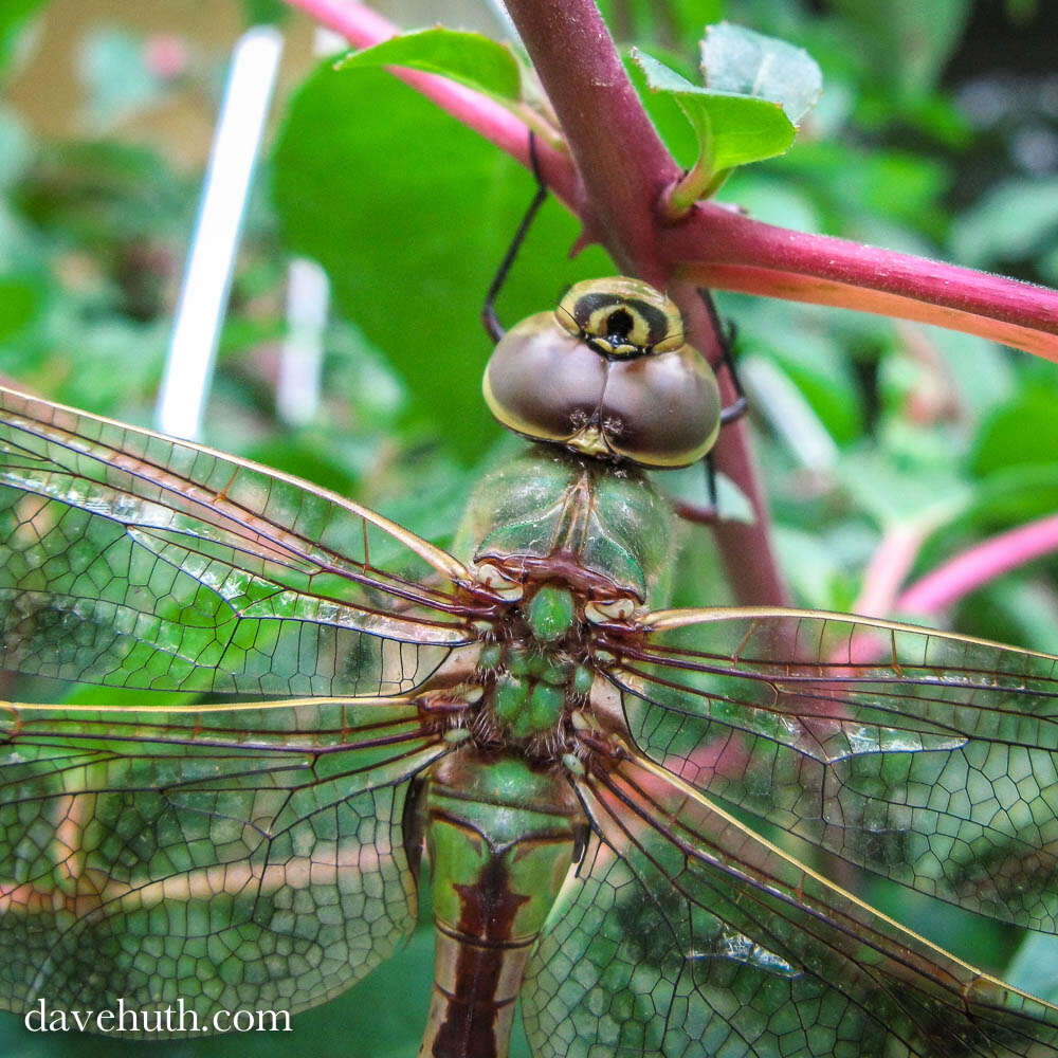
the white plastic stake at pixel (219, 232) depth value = 14.0 inches
